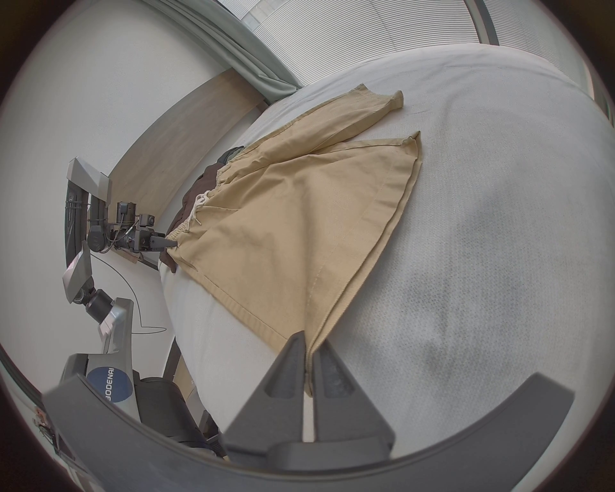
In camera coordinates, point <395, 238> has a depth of 113 millimetres.
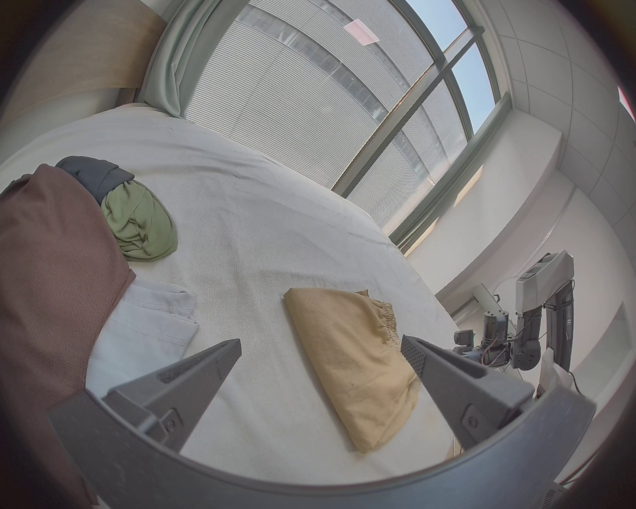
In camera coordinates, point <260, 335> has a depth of 201 millimetres.
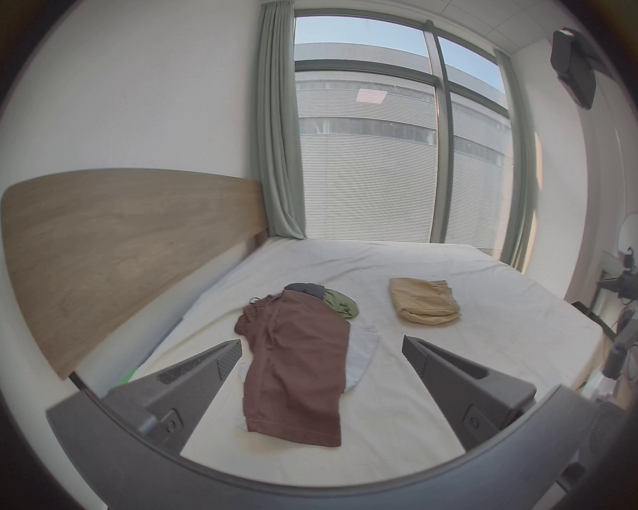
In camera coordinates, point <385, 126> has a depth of 1250 millimetres.
